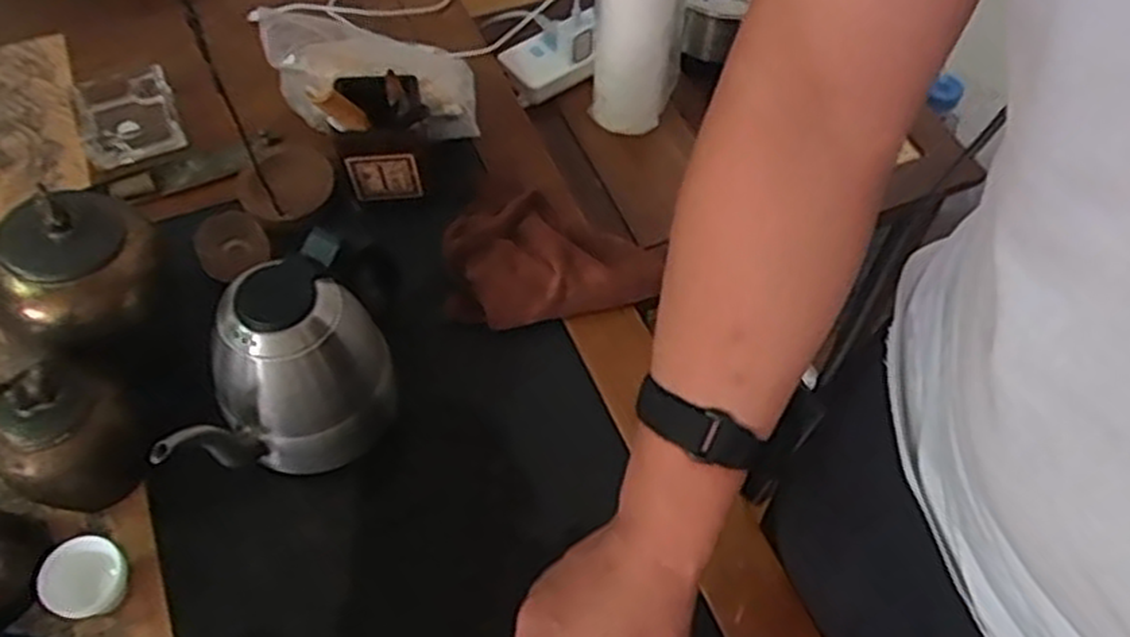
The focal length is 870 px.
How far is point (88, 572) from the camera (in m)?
0.579
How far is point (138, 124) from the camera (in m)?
0.851
